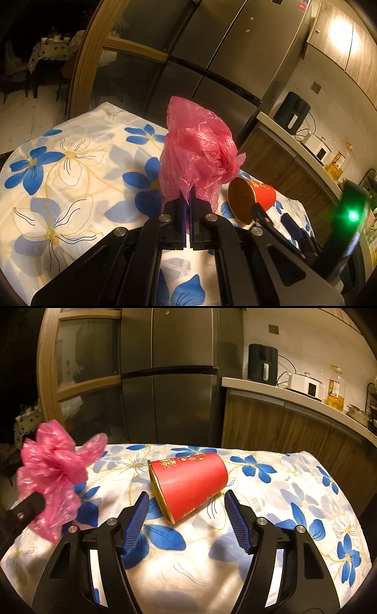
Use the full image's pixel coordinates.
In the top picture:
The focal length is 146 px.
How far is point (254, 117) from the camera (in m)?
0.735
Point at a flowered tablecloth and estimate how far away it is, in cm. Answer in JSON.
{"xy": [71, 169], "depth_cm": 14.2}
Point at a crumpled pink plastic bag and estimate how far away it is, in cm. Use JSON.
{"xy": [200, 153], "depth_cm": 11.9}
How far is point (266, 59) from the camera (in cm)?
54.3
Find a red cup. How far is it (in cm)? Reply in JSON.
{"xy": [252, 200], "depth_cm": 20.3}
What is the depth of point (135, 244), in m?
0.063
